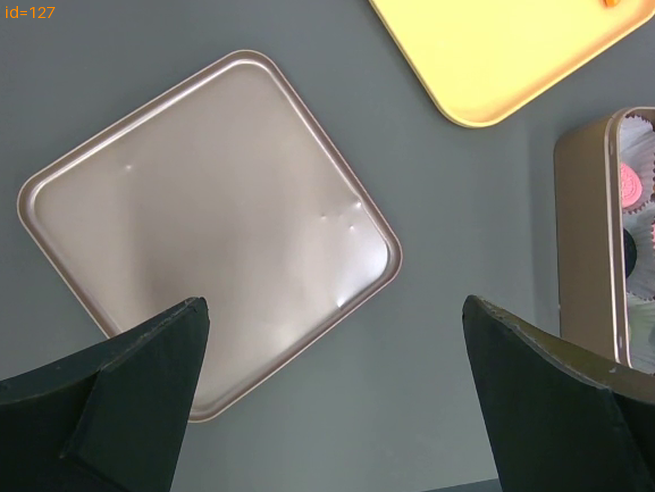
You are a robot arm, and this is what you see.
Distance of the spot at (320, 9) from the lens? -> 31.4 cm.
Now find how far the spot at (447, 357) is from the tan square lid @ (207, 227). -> 19.3 cm.
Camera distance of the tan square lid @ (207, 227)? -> 29.5 cm.
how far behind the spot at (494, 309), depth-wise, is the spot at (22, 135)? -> 15.5 cm.
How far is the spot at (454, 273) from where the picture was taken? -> 32.3 cm.
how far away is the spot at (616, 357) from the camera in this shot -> 28.4 cm.
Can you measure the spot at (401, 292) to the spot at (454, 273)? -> 4.3 cm.
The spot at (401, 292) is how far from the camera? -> 31.5 cm.
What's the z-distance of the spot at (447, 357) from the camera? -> 32.0 cm.
